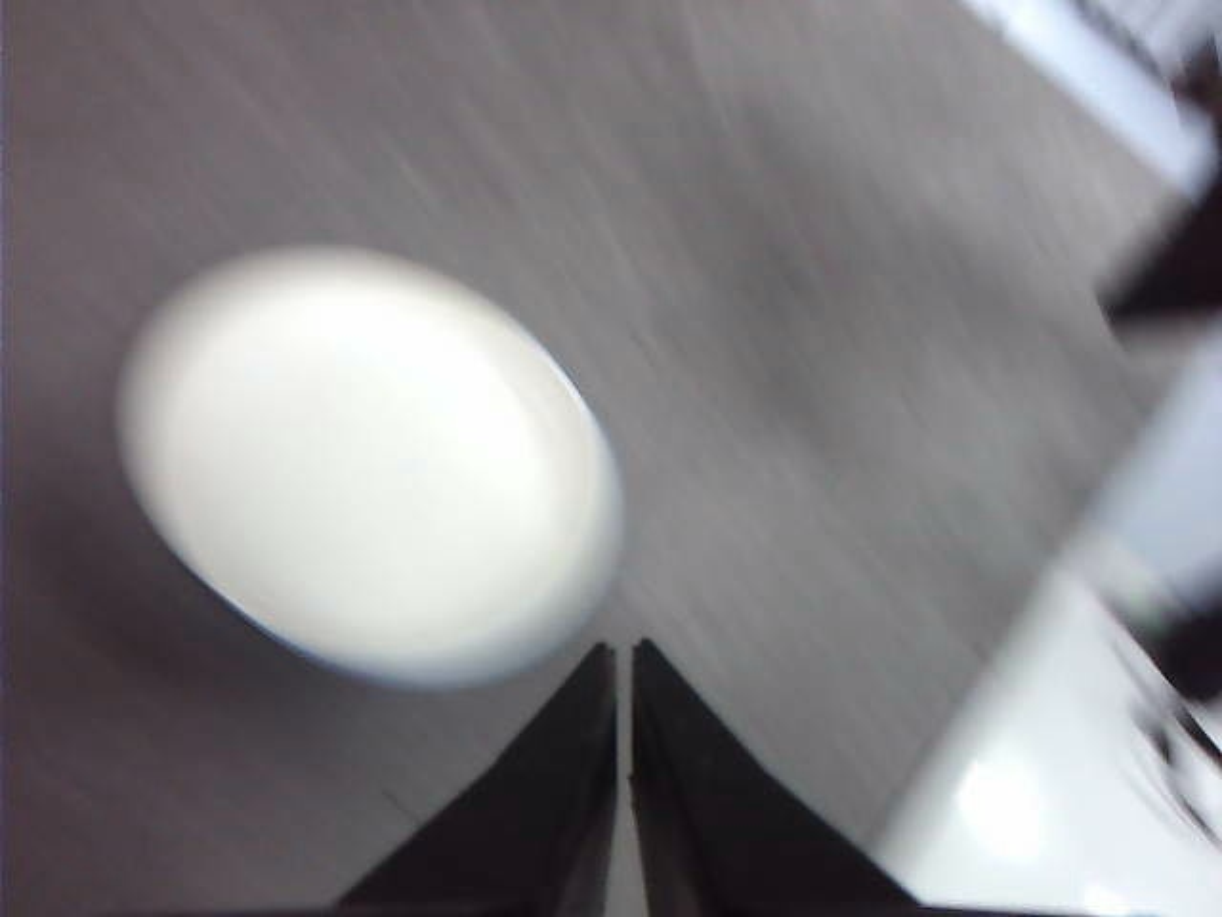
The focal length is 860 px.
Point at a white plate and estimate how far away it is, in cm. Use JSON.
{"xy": [363, 459], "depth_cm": 40.3}
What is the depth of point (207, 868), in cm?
31.7
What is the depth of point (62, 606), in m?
0.346
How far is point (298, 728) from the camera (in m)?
0.352
